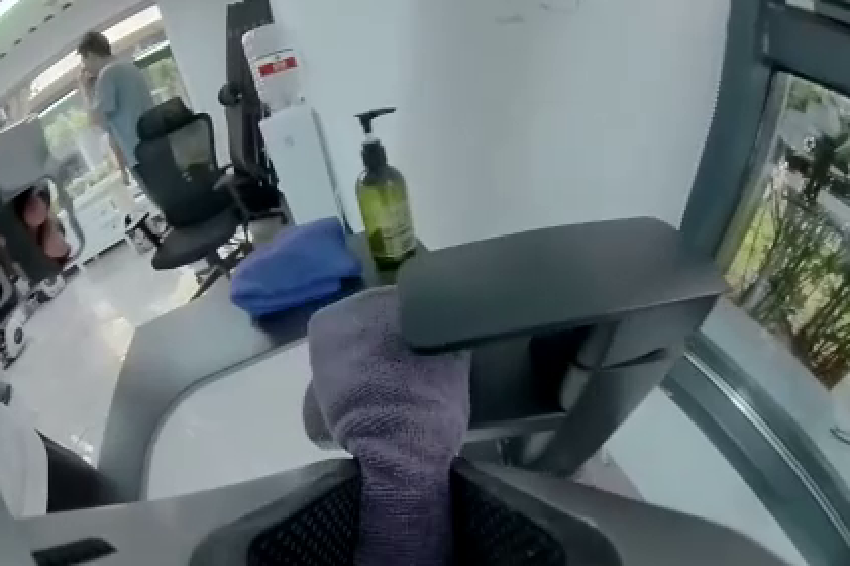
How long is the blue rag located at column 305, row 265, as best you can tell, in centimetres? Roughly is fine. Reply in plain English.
Judging from the image, the blue rag located at column 305, row 265 is about 16 centimetres long.
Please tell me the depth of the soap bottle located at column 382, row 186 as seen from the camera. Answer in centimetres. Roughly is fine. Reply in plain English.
The distance between the lens and the soap bottle located at column 382, row 186 is 32 centimetres.
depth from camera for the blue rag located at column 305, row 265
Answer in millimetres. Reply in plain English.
The blue rag located at column 305, row 265 sits 356 millimetres from the camera.
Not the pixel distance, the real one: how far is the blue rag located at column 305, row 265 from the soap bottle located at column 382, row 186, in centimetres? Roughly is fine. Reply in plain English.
A straight line from the blue rag located at column 305, row 265 to the soap bottle located at column 382, row 186 would be 13 centimetres long.
